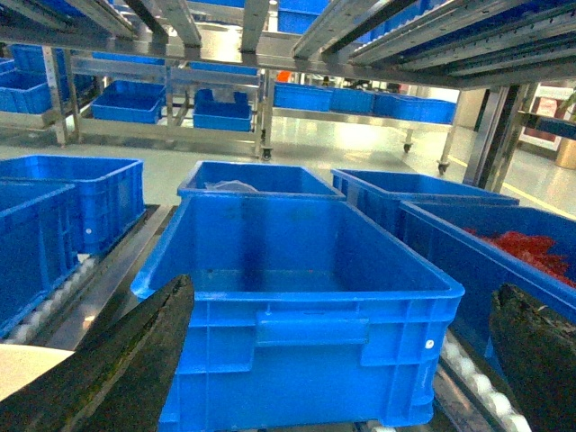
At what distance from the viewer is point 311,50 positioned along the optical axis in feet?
3.012

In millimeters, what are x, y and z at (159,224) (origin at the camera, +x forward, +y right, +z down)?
(989, -369, 7)

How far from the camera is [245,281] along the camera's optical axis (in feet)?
2.360

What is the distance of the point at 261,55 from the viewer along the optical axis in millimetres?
1022

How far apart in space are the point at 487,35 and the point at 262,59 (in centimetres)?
58.1

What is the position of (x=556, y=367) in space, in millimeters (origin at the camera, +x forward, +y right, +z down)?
(74, 55, 30)

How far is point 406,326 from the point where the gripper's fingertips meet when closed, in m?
0.281

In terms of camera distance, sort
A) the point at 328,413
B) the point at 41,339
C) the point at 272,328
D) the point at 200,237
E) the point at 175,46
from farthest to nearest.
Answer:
the point at 175,46, the point at 200,237, the point at 41,339, the point at 328,413, the point at 272,328

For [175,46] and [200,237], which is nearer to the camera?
[200,237]

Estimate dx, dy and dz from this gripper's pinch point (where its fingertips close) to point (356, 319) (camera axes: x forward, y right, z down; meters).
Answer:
(0.226, 0.048, 0.067)

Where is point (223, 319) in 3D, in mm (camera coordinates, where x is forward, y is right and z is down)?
(315, -62, 85)

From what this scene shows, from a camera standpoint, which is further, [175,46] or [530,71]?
[175,46]

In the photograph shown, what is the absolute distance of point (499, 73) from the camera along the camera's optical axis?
966mm

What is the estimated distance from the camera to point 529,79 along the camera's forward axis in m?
0.877

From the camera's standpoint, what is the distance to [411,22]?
0.670 meters

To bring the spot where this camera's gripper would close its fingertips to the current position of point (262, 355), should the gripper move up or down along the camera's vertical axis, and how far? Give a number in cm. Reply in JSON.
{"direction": "down", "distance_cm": 10.1}

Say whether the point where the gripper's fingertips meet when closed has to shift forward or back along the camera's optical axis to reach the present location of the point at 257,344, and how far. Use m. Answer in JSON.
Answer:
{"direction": "forward", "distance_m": 0.211}

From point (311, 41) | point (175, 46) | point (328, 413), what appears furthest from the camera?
point (175, 46)

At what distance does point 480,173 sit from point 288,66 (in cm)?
65.7

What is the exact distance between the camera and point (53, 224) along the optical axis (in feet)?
2.032

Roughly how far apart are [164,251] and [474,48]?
72.6cm

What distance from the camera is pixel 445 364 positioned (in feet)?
1.744

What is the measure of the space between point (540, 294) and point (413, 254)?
0.504ft

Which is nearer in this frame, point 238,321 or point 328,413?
point 238,321

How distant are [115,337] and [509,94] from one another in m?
1.201

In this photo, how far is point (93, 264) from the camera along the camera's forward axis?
0.753 metres

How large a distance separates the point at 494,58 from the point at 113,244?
1025 mm
